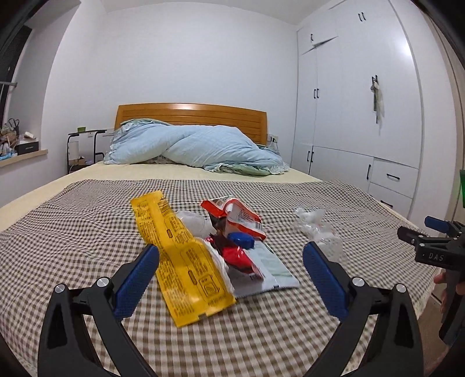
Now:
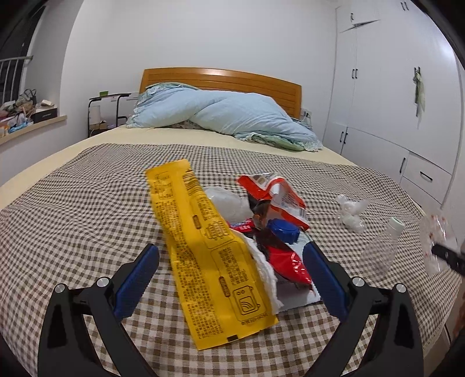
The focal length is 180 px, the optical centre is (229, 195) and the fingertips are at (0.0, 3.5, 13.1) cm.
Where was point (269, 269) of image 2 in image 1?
[222, 262]
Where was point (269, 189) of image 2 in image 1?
[225, 209]
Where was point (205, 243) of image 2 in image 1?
[176, 247]
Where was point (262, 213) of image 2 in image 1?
[222, 228]
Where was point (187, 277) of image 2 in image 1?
[165, 272]
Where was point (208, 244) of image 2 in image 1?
[178, 247]
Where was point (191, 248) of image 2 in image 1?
[166, 251]
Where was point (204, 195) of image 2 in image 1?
[174, 215]
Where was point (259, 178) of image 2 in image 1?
[217, 201]
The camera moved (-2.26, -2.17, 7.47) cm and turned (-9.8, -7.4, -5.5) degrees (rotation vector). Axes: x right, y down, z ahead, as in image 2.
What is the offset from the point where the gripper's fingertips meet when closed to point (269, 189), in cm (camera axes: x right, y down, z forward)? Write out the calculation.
Match in image 1: (225, 209)
Lens distortion: too large to triangulate
Depth: about 25.2 cm
Right of the camera = (x - centre x) * depth / focal length = (269 - 229) * 25.2 / 180 = 5.6 cm
Down from the camera = (y - centre y) * depth / focal length = (189 - 195) * 25.2 / 180 = -0.8 cm
From the fingertips = (right, down, depth) - fingertips = (5.6, -0.8, 25.2) - (0.0, 3.5, 13.1) = (5.6, -4.3, 12.1) cm
Would closing now pinch that exact spot? no
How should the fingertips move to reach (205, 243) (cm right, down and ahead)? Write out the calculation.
Match in image 1: (176, 247)
Lens distortion: small
Corrected for the turn = (176, 247) rotated by (9.8, 7.4, 5.5) degrees = (199, 210)
Shift in y = 210 - 243 = -33 px
Pixels from centre = 210 - 195 = 15 px
Depth = (focal length * move down - pixels from centre * move ahead) / shift = (180 * (-2.17) - 15 * 7.47) / (-33) = (-390.6 - 112.05) / (-33) = -502.65 / (-33) = 15.2 cm
Right of the camera: about -2.1 cm
Down from the camera: about 4.3 cm
From the fingertips = (right, down, depth) - fingertips = (-2.1, 4.3, 15.2) - (0.0, 3.5, 13.1) = (-2.1, 0.8, 2.1) cm
Would closing now pinch that exact spot? no
